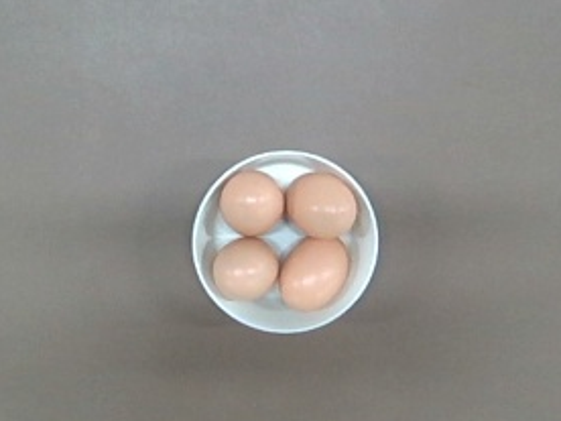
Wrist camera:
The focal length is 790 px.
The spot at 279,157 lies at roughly 20 inches from the camera.
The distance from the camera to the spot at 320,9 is 21 inches.
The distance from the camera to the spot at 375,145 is 22 inches.
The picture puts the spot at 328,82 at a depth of 21 inches.
